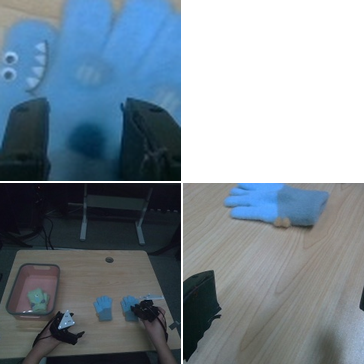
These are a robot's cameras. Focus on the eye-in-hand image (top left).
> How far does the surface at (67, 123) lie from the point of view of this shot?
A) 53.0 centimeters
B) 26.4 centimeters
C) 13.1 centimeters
C
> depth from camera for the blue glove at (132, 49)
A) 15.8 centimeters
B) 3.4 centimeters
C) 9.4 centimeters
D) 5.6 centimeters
A
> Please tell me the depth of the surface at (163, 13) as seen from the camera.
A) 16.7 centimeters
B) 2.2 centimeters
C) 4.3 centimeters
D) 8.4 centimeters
A
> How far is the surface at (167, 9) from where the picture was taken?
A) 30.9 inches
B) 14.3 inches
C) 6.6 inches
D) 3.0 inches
C
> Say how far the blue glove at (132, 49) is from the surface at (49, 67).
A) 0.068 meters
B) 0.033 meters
B
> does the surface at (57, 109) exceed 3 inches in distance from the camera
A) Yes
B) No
A
